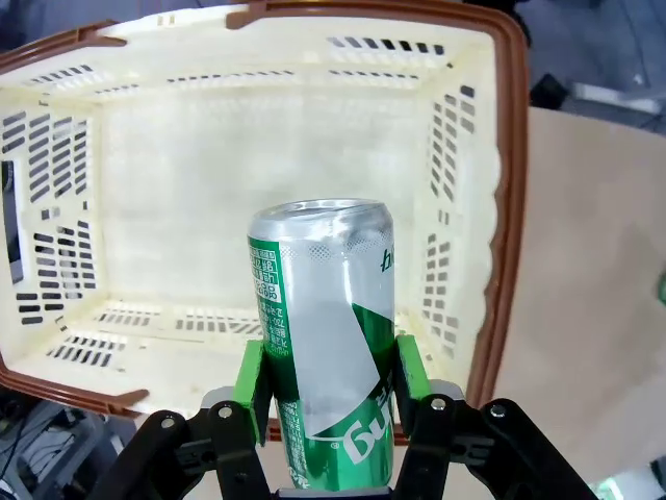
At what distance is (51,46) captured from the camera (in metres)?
0.16

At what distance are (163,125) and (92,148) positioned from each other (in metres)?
0.09

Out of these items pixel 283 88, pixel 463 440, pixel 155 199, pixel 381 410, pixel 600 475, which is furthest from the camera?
pixel 600 475

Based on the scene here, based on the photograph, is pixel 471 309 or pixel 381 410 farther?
pixel 471 309

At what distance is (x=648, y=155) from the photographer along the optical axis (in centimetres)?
35.5

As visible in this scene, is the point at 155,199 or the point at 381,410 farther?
the point at 155,199

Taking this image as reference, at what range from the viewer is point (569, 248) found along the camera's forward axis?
38.7 cm

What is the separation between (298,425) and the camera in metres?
0.13

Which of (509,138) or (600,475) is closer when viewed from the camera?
(509,138)

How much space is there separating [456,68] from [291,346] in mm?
219

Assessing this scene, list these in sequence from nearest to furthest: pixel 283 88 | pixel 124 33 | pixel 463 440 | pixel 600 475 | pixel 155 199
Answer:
pixel 463 440, pixel 124 33, pixel 283 88, pixel 155 199, pixel 600 475

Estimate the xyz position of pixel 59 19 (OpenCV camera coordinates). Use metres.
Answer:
(-1.169, -1.022, 1.071)

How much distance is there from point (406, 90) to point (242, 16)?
221 millimetres

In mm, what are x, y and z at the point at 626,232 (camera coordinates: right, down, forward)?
(379, -31, 380)

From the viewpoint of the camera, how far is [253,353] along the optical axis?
13.5cm

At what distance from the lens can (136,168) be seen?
372 millimetres

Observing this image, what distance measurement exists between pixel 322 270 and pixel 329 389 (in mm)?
41

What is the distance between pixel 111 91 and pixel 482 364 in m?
0.39

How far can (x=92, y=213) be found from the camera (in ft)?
1.21

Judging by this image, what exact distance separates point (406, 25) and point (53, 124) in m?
0.33

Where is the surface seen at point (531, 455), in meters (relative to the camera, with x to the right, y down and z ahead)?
(0.050, 0.050, 0.077)

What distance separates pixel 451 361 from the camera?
0.25m

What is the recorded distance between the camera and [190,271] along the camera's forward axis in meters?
0.40
